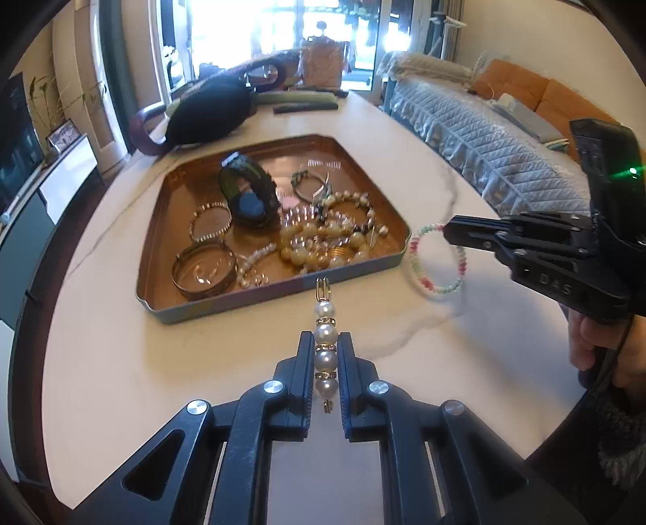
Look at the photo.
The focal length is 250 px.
(1) Which sits closer to the camera, the point at (508, 135) or the point at (152, 298), in this frame?
Solution: point at (152, 298)
(2) Which sits closer to the camera, the quilted sofa near (496, 153) or the point at (406, 132), in this frame?
Solution: point at (406, 132)
(3) Which sits closer to the camera, the point at (399, 107) or the point at (285, 89), in this frame?
Solution: point at (285, 89)
(4) Which sits closer to the camera, the point at (137, 217) or the point at (285, 382), in this frame?
Solution: point at (285, 382)
